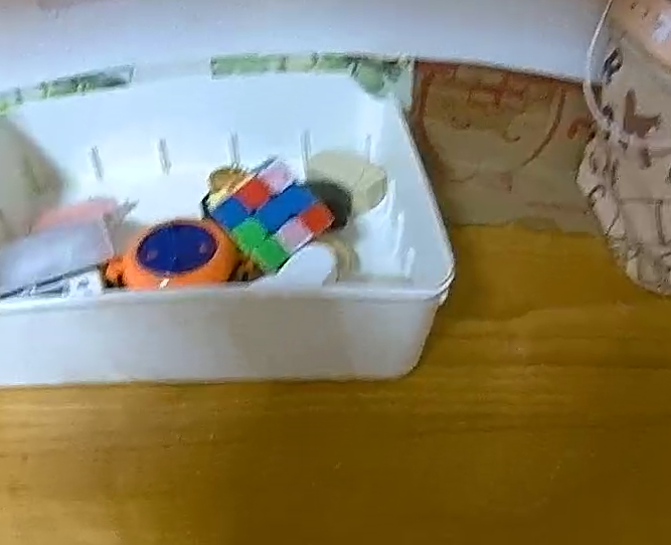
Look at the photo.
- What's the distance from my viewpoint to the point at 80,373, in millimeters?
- About 345 millimeters from the camera.
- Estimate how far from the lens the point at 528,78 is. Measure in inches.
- Roughly 19.4 inches.
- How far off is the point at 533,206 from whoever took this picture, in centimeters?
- The depth is 51.3 centimeters.
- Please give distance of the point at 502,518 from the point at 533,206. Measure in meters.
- Best guess: 0.285 meters.
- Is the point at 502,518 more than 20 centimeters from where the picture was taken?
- Yes.
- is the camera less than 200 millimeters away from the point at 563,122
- No.
